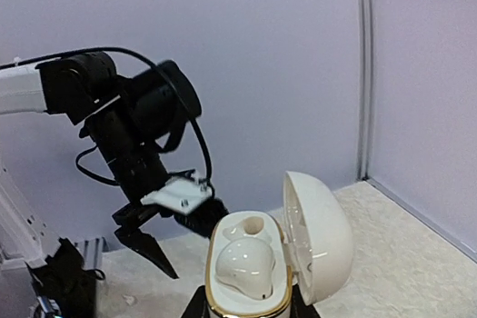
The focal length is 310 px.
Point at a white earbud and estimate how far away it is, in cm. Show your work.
Position in the image: (245, 263)
Edges: (216, 265), (272, 270)
Span in the image = sqrt((272 - 216)^2 + (270 - 265)^2) = 56 px
Physical span: about 1.4 cm
Depth = focal length * physical span / span in the image = 310 * 1.4 / 56 = 7.8 cm
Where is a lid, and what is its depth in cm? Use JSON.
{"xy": [318, 229], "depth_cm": 7.4}
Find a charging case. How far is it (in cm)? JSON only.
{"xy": [312, 247], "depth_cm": 7.1}
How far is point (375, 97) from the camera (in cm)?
75.7
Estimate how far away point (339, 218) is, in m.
0.077
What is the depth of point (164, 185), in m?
0.335
